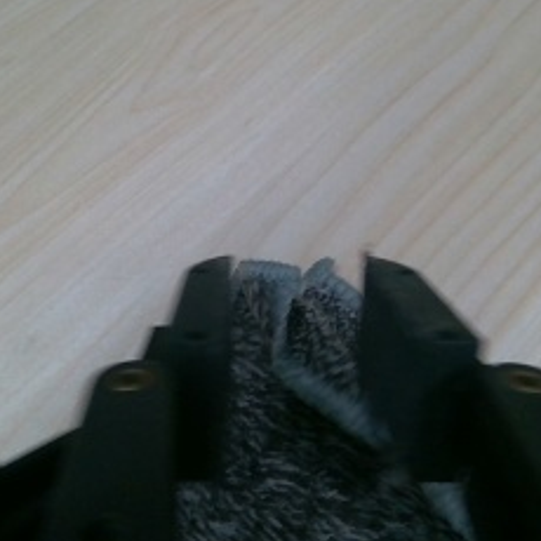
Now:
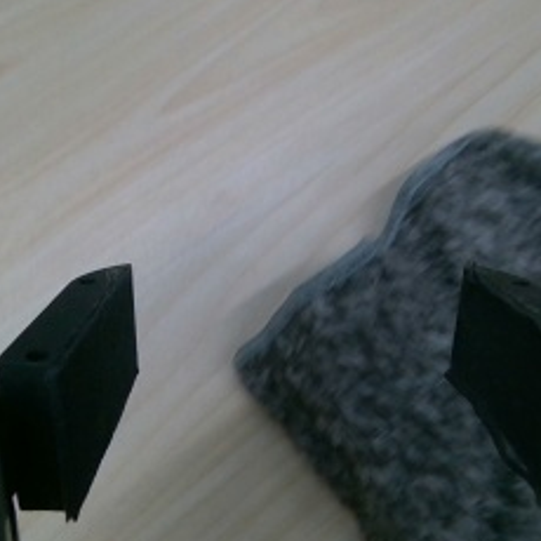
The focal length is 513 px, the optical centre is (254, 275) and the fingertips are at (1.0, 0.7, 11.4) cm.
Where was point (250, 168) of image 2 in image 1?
[63, 304]
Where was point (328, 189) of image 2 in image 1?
[144, 321]
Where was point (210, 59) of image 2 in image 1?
[19, 180]
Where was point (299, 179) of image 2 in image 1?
[115, 313]
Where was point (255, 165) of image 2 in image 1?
[68, 301]
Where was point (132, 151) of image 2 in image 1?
out of view
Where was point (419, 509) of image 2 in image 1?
out of view
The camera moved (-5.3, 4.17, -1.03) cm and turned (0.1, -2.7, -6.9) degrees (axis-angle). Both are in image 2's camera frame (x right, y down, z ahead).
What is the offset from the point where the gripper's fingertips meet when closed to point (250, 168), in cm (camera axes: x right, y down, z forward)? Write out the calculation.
In image 1: (63, 304)
Lens distortion: small
Corrected for the turn = (63, 304) rotated by (-0.1, 2.7, 6.9) degrees = (88, 283)
Shift in x = 88 − 250 = -162 px
Pixels from centre = 88 − 254 = -166 px
Depth = (focal length × move right − pixels from centre × move ahead) / shift = (513 × (-5.3) − (-166) × (-1.03)) / (-162) = (-2718.9 − 170.98) / (-162) = -2889.88 / (-162) = 17.8 cm
Right of the camera = (x − centre x) × depth / focal length = (250 − 254) × 17.8 / 513 = -0.1 cm
Down from the camera = (y − centre y) × depth / focal length = (168 − 275) × 17.8 / 513 = -3.7 cm
From the fingertips = (right, down, depth) − fingertips = (-0.1, -3.7, 17.8) − (1.0, 0.7, 11.4) = (-1.1, -4.4, 6.4) cm
If I closed now, would that point be between the fingertips? no
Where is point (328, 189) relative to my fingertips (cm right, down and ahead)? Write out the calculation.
In image 1: (144, 321)
Lens distortion: small
Corrected for the turn = (144, 321) rotated by (-0.1, 2.7, 6.9) degrees = (164, 309)
Shift in x = 164 − 328 = -164 px
Pixels from centre = 164 − 254 = -90 px
Depth = (focal length × move right − pixels from centre × move ahead) / shift = (513 × (-5.3) − (-90) × (-1.03)) / (-164) = (-2718.9 − 92.7) / (-164) = -2811.6 / (-164) = 17.1 cm
Right of the camera = (x − centre x) × depth / focal length = (328 − 254) × 17.1 / 513 = 2.5 cm
Down from the camera = (y − centre y) × depth / focal length = (189 − 275) × 17.1 / 513 = -2.9 cm
From the fingertips = (right, down, depth) − fingertips = (2.5, -2.9, 17.1) − (1.0, 0.7, 11.4) = (1.5, -3.6, 5.7) cm
If I closed now, would that point be between the fingertips? no
